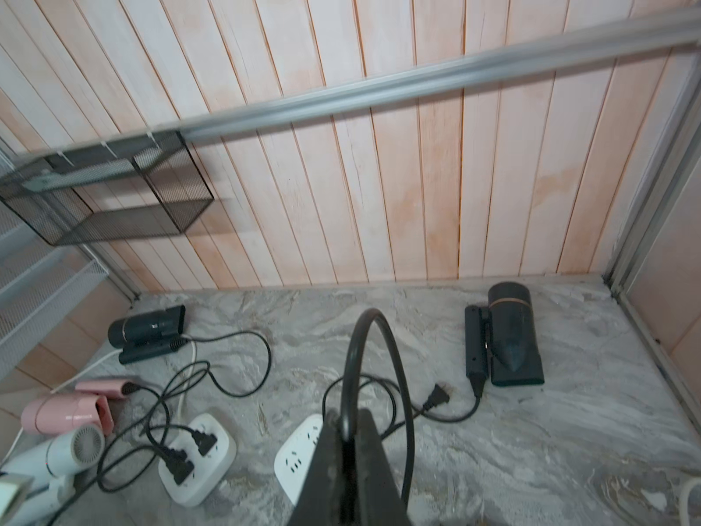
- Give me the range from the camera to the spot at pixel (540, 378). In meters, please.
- 0.409m
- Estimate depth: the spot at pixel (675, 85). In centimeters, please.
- 38.1cm
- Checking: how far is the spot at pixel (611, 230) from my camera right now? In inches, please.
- 20.1in
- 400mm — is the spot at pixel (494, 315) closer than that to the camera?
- Nope
